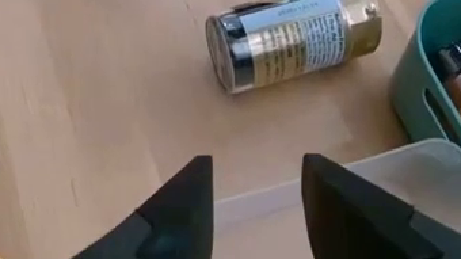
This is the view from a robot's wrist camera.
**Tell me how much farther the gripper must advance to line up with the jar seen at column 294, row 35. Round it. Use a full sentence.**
Moving straight along its axis, the tool tip reaches the level of the jar seen at column 294, row 35 after 0.19 m.

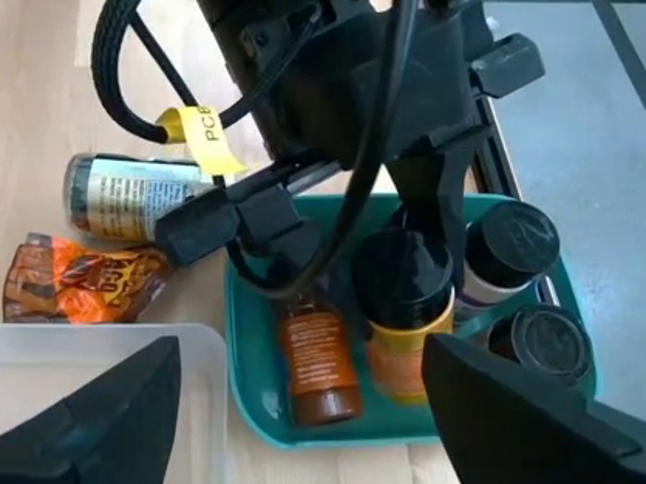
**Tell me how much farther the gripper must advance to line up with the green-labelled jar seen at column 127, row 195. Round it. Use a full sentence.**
Moving straight along its axis, the tool tip reaches the level of the green-labelled jar seen at column 127, row 195 after 0.23 m.

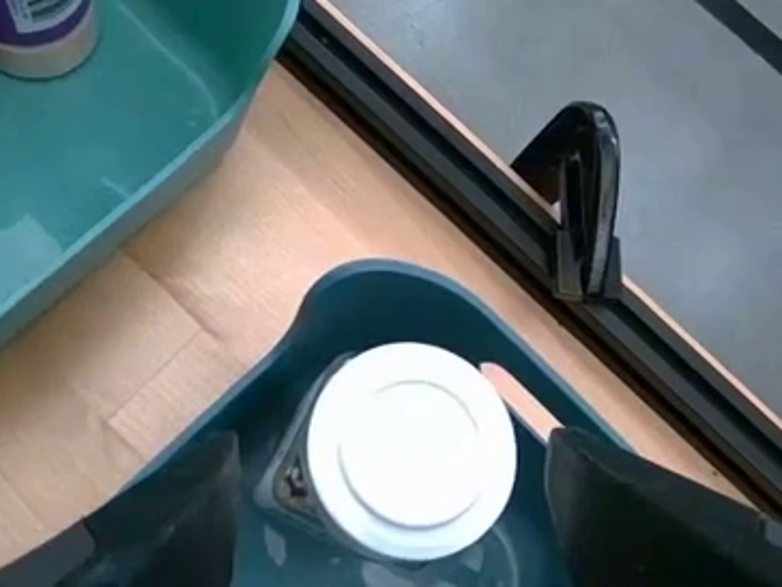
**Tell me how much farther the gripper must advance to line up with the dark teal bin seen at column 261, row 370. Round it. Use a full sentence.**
Moving straight along its axis, the tool tip reaches the level of the dark teal bin seen at column 261, row 370 after 0.09 m.

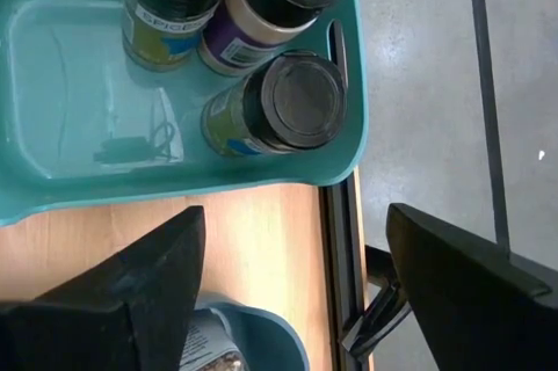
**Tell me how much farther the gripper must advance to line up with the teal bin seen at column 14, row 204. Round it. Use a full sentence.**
Moving straight along its axis, the tool tip reaches the level of the teal bin seen at column 14, row 204 after 0.06 m.

